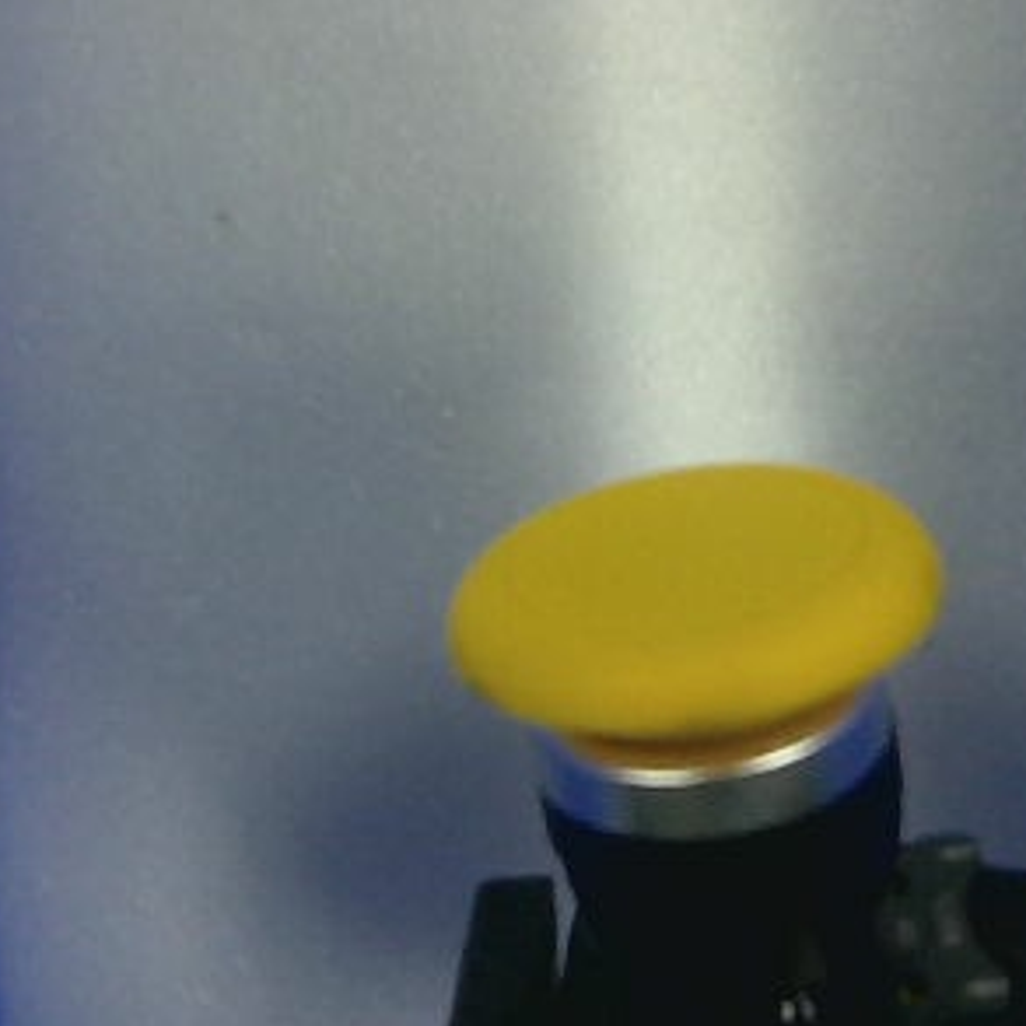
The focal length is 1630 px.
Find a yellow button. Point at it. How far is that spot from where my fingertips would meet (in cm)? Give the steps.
Where the fingertips would meet: at (758, 979), depth ≈ 16.0 cm
Yellow button: at (712, 600), depth ≈ 13.5 cm
Ahead = object depth - fingertip depth = 13.5 - 16.0 = -2.5 cm
Right of the fingertips ≈ -0.6 cm
Down from the fingertips ≈ -4.1 cm
Total distance = √(ahead² + right² + down²) = √((-2.5)² + (-0.6)² + (-4.1)²) = 4.8 cm
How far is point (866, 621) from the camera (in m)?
0.133
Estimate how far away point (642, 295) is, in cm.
17.1
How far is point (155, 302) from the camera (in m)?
0.170
